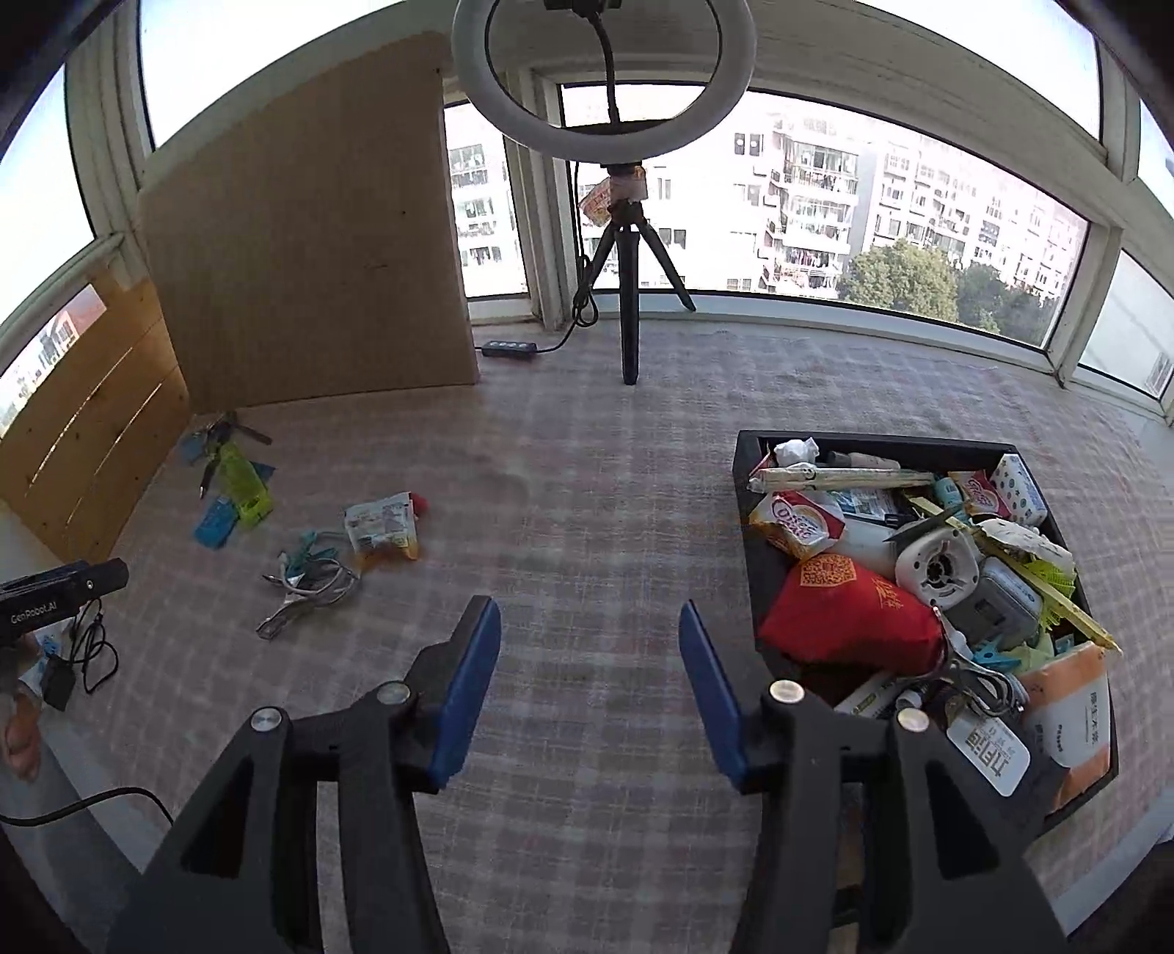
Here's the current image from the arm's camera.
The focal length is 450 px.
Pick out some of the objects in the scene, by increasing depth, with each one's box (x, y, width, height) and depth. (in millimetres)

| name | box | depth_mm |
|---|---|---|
| red fabric pouch | [759, 553, 184, 122] | 221 |
| white round plastic device | [894, 526, 86, 84] | 230 |
| black storage box | [732, 431, 386, 400] | 261 |
| snack packet | [748, 490, 97, 71] | 265 |
| snack packet | [344, 492, 84, 80] | 336 |
| black tripod | [575, 164, 121, 221] | 380 |
| green plastic bottle | [218, 441, 55, 85] | 390 |

